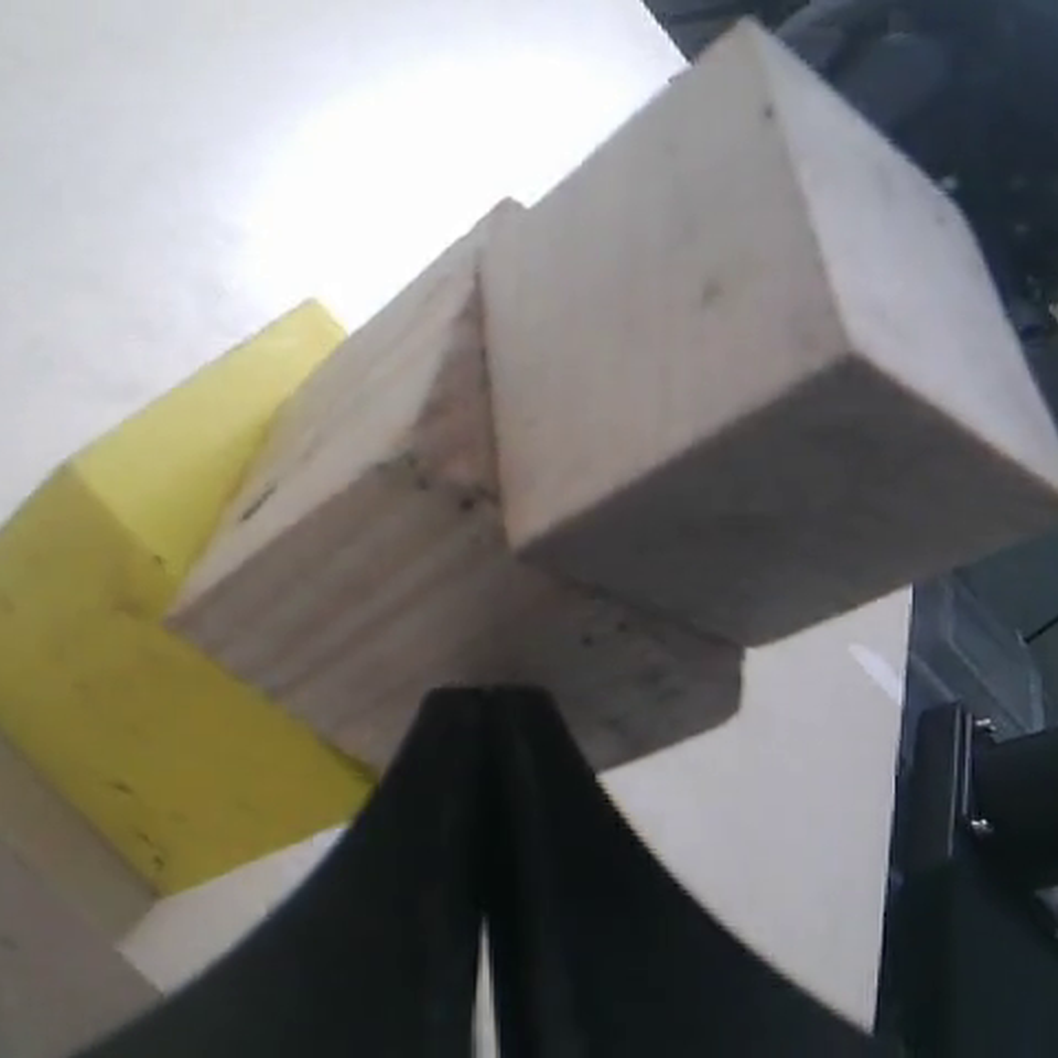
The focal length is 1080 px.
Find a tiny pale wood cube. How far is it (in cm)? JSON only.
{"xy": [770, 417], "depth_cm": 8.4}
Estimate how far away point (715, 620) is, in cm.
11.3
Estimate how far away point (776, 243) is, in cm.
8.9
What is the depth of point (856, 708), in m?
0.543
